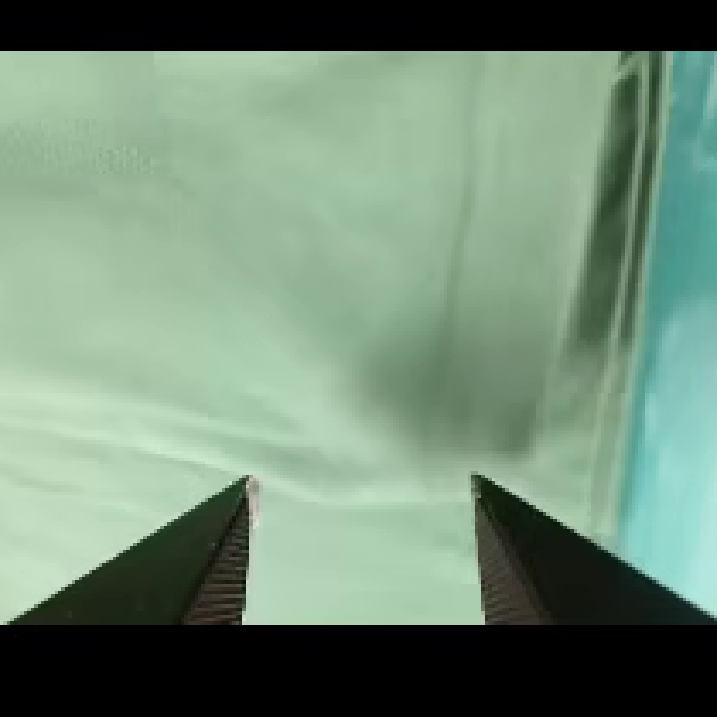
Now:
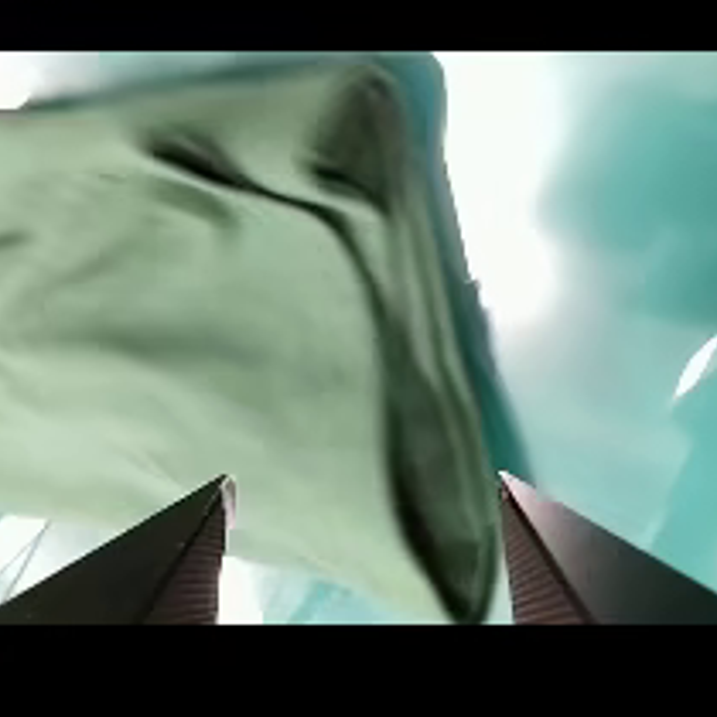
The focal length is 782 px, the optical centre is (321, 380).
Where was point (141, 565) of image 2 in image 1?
on the gripper
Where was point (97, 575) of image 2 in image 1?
on the gripper
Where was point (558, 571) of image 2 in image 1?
on the gripper
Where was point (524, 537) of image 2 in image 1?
on the gripper
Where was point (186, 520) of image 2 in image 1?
on the gripper
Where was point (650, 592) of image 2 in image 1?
on the gripper
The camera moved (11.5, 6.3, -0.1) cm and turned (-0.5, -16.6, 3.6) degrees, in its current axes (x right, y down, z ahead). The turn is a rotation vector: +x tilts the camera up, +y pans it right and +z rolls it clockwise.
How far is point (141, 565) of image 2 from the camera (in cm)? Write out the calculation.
Same point in image 1: it moves with the camera, so can't triangulate
Estimated depth ≈ 12.1 cm
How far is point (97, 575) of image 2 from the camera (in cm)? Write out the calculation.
Same point in image 1: it moves with the camera, so can't triangulate
Estimated depth ≈ 11.6 cm
